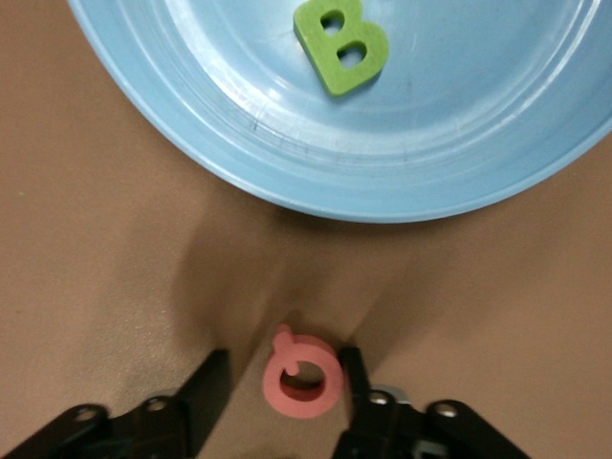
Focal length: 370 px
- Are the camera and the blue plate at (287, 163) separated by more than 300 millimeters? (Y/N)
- N
